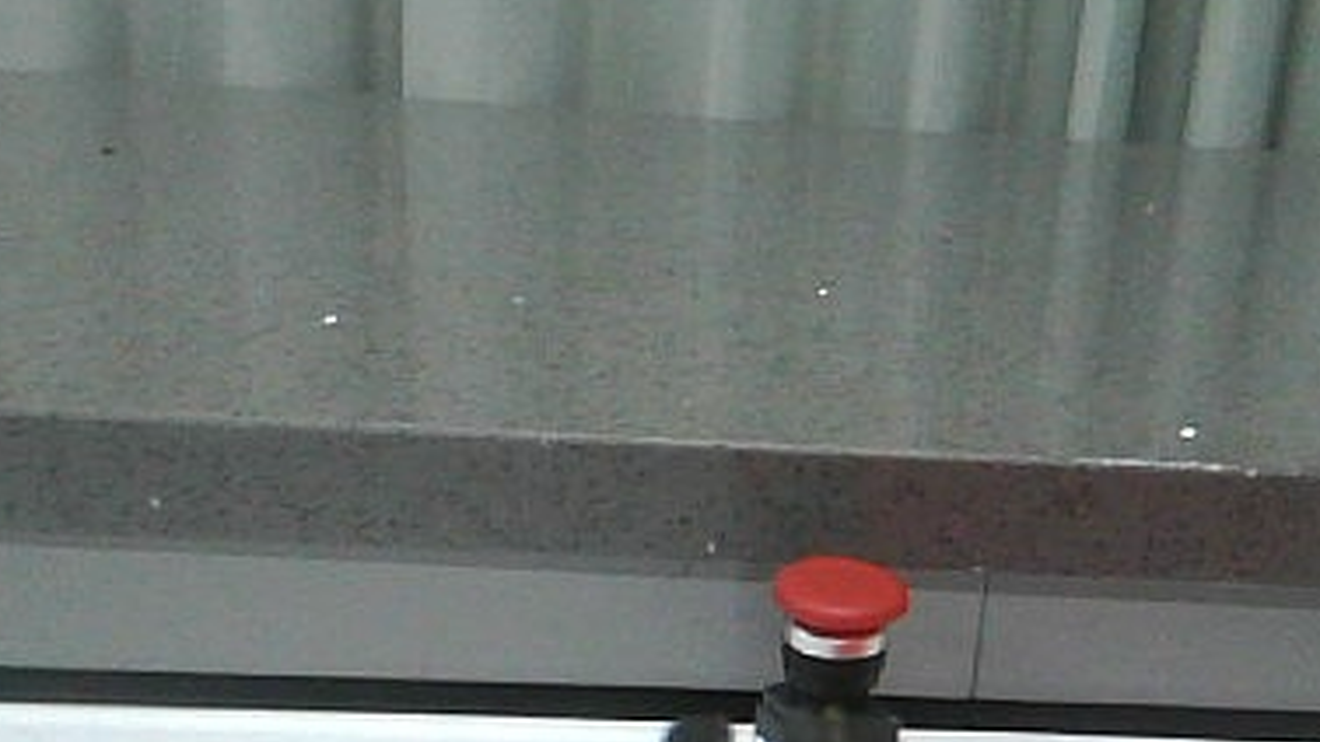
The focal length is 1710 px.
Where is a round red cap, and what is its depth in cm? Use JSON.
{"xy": [835, 596], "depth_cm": 46.9}
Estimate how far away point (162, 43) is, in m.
1.053
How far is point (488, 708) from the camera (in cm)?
55.8
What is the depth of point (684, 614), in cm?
54.8
